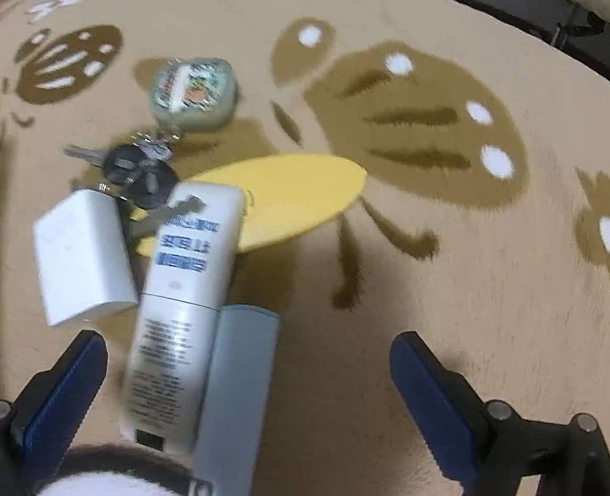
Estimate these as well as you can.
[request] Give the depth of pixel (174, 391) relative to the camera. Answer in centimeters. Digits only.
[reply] 15
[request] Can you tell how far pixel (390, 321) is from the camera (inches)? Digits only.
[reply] 7
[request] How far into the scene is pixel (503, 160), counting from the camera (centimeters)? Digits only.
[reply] 22
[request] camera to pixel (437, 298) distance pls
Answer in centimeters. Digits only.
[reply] 19
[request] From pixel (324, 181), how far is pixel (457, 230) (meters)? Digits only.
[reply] 0.08
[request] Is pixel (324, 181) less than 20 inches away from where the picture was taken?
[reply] yes
